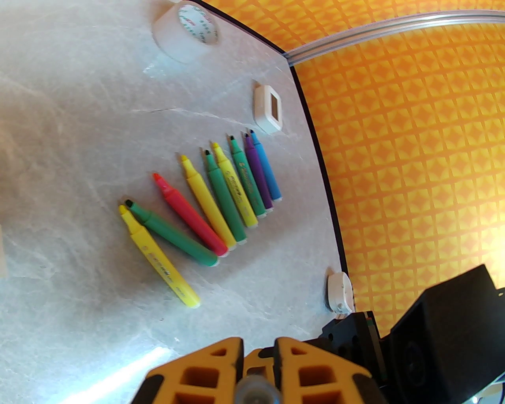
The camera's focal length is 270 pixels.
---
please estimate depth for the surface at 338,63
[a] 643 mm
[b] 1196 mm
a
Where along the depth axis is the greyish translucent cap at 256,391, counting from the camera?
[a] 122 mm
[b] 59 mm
b
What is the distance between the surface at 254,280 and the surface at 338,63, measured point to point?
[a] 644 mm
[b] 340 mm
a
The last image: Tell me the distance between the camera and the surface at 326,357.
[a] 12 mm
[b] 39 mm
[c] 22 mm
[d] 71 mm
d
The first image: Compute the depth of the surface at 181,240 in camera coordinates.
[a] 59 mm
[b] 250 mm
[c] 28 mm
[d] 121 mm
b
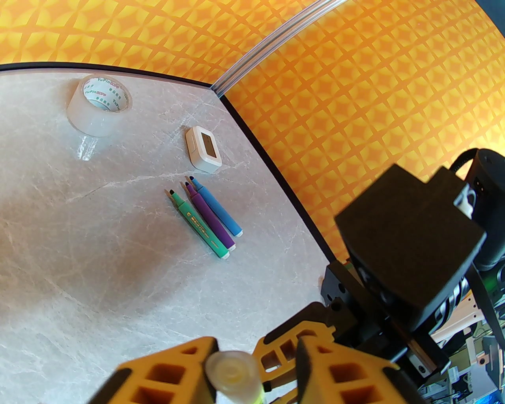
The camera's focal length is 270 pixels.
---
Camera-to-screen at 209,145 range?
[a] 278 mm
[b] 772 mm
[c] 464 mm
c
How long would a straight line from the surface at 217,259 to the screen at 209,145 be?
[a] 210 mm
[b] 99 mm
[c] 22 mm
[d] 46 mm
a
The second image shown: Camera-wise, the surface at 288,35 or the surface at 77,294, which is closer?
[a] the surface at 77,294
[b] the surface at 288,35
a
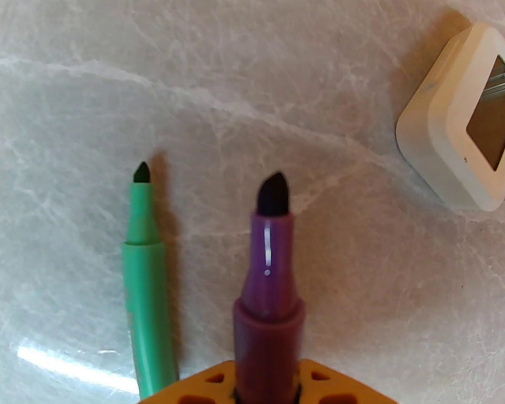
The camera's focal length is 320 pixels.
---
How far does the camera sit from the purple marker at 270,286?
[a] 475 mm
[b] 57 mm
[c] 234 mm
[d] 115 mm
b
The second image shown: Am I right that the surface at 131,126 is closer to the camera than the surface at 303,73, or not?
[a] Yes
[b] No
a
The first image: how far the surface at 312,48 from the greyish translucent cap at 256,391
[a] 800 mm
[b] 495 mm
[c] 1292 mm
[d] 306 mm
a
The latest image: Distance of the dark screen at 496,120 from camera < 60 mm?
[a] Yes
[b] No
b
